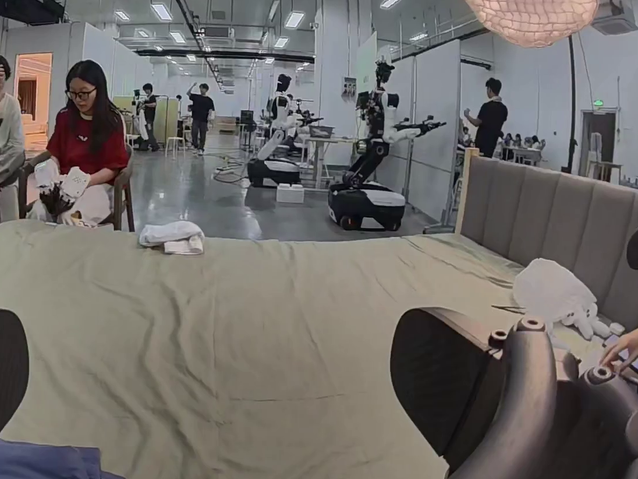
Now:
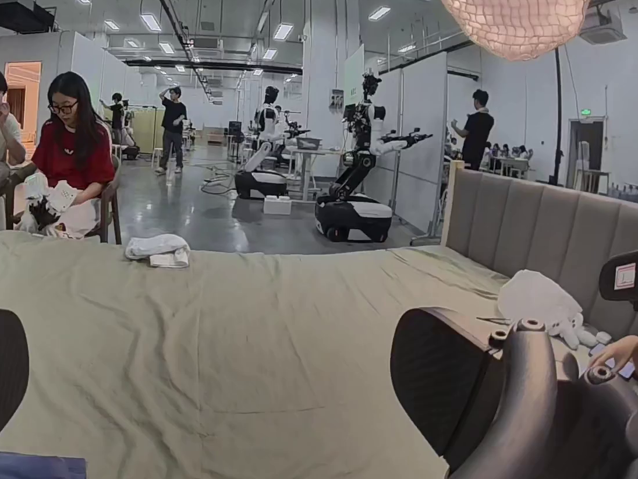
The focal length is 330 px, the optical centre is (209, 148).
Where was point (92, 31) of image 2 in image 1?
[103, 22]
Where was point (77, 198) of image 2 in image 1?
[88, 183]
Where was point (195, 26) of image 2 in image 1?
[206, 15]
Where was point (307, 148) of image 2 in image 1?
[320, 136]
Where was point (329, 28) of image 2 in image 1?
[340, 16]
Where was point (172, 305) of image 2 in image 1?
[187, 291]
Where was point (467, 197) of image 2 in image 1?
[481, 185]
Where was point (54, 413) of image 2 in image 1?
[68, 402]
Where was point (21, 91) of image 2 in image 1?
[32, 82]
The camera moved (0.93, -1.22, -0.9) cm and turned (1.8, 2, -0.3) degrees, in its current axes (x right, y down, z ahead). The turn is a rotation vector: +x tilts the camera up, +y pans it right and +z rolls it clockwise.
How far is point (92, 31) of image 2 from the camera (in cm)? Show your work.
In image 1: (103, 22)
Lens distortion: too large to triangulate
Estimated depth: about 760.2 cm
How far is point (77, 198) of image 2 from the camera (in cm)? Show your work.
In image 1: (88, 183)
Lens distortion: too large to triangulate
Estimated depth: about 147.1 cm
